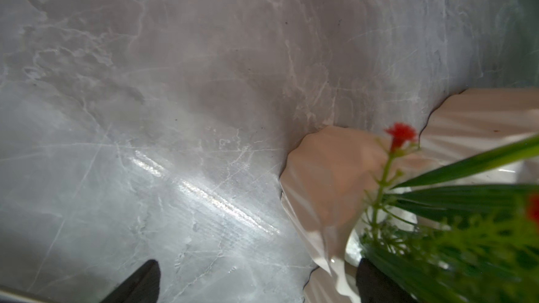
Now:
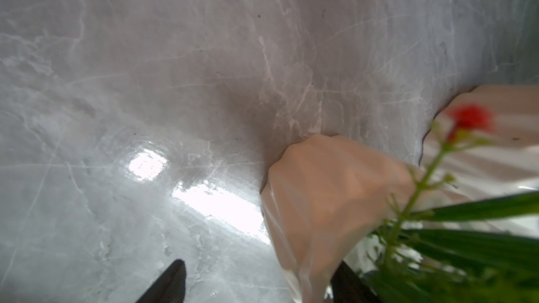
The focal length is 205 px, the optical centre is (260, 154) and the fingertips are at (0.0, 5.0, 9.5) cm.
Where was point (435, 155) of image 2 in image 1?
[430, 147]
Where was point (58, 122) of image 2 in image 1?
[112, 107]
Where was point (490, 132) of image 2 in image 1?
[475, 126]
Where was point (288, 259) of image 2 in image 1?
[313, 223]
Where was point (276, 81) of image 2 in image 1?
[298, 78]
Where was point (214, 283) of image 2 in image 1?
[234, 258]
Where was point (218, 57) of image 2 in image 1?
[250, 56]
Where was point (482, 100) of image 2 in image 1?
[469, 101]
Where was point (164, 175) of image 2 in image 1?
[197, 158]
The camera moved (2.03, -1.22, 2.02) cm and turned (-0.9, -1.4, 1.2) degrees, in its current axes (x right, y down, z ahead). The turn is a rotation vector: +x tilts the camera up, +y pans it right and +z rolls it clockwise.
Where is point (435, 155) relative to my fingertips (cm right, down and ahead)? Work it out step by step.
In image 1: (430, 147)
Lens distortion: small
Without the rotation = (430, 147) rotated by (0.9, 1.4, -1.2) degrees = (439, 140)
Parallax in y = 140 - 155 = -15 px
Pixels from centre = 140 - 154 = -14 px
Depth = (focal length × move down - pixels from centre × move ahead) / parallax = (205 × (-1.22) - (-14) × 2.02) / (-15) = (-250.1 - (-28.28)) / (-15) = -221.82 / (-15) = 14.8 cm
Right of the camera = (x - centre x) × depth / focal length = (435 - 260) × 14.8 / 205 = 12.6 cm
Down from the camera = (y - centre y) × depth / focal length = (155 - 154) × 14.8 / 205 = 0.1 cm
From the fingertips = (right, down, depth) - fingertips = (12.6, 0.1, 14.8) - (0.0, 5.0, 9.5) = (12.6, -4.9, 5.3) cm
Between the fingers? no
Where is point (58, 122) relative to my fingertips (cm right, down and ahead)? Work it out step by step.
In image 1: (112, 107)
Lens distortion: small
Without the rotation = (112, 107) rotated by (0.9, 1.4, -1.2) degrees = (118, 107)
Parallax in x = 118 - 58 = 60 px
Pixels from centre = 118 - 260 = -142 px
Depth = (focal length × move right - pixels from centre × move ahead) / parallax = (205 × 2.03 - (-142) × 2.02) / 60 = (416.15 - (-286.84)) / 60 = 702.99 / 60 = 11.7 cm
Right of the camera = (x - centre x) × depth / focal length = (58 - 260) × 11.7 / 205 = -11.5 cm
Down from the camera = (y - centre y) × depth / focal length = (122 - 154) × 11.7 / 205 = -1.8 cm
From the fingertips = (right, down, depth) - fingertips = (-11.5, -1.8, 11.7) - (0.0, 5.0, 9.5) = (-11.5, -6.8, 2.2) cm
Between the fingers? no
